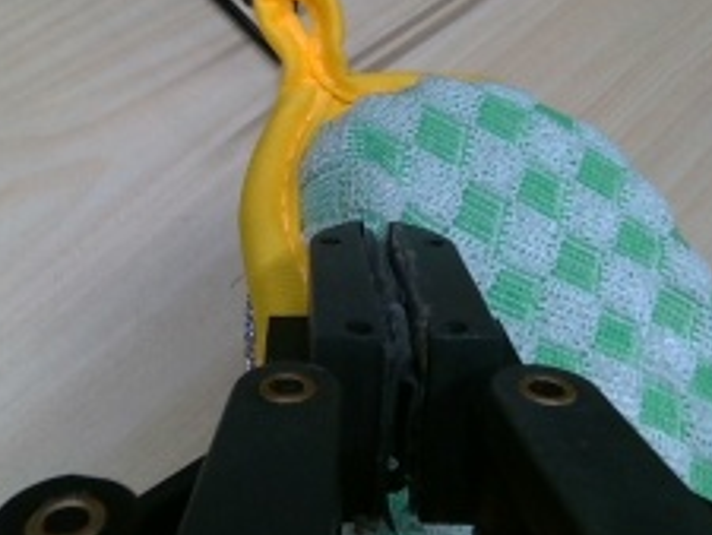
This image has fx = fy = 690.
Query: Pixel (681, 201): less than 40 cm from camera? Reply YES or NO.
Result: YES
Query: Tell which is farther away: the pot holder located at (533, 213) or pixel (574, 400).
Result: pot holder located at (533, 213)
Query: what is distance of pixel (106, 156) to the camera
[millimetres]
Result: 215
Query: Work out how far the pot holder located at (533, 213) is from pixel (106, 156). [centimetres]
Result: 13.6
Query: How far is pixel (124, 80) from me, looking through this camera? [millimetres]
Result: 228
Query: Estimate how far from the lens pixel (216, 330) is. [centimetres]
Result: 20.0
